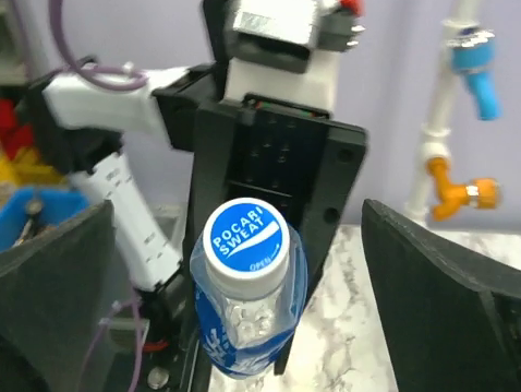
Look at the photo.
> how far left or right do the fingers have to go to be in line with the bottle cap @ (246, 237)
3 mm right.
